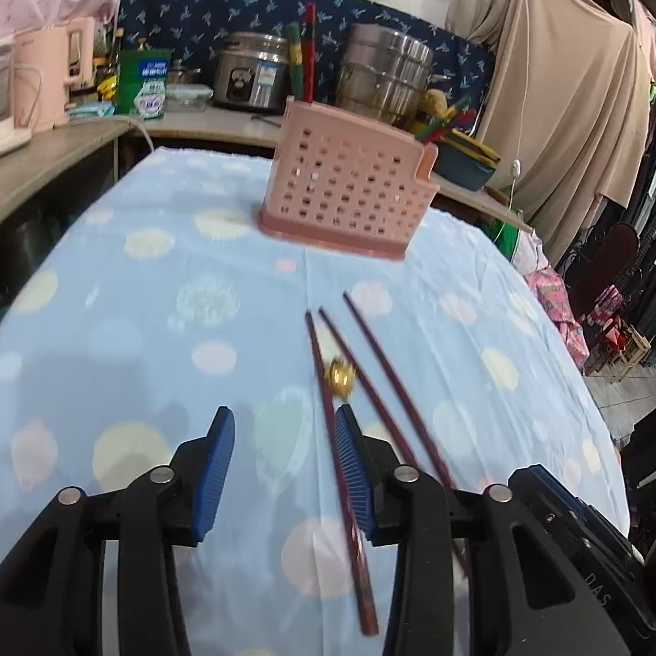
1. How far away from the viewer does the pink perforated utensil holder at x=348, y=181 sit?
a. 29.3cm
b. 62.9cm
a.
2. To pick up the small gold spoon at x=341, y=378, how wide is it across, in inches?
0.9in
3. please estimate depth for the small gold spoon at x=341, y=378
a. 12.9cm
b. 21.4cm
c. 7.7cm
b.
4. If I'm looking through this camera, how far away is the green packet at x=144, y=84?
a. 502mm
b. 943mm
a.
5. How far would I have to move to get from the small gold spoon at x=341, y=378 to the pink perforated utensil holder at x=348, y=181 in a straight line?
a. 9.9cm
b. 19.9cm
b.
